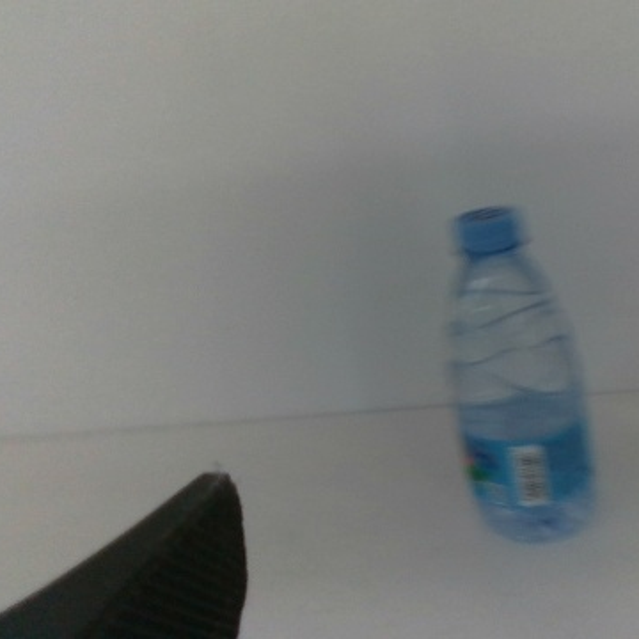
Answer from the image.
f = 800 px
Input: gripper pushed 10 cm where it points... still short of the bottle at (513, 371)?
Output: Yes.
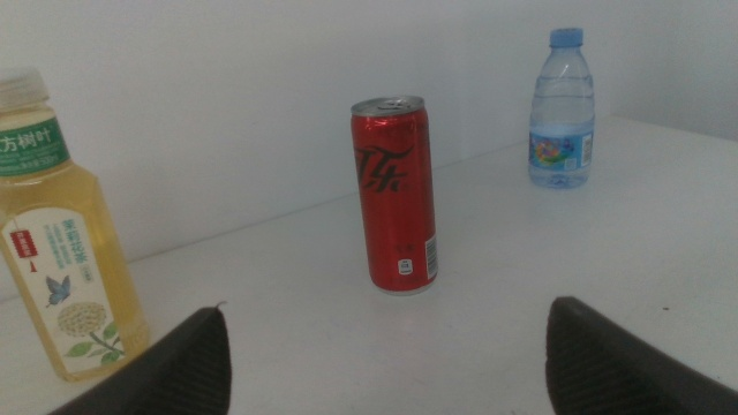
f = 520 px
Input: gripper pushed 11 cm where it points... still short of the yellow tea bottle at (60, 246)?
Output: Yes.
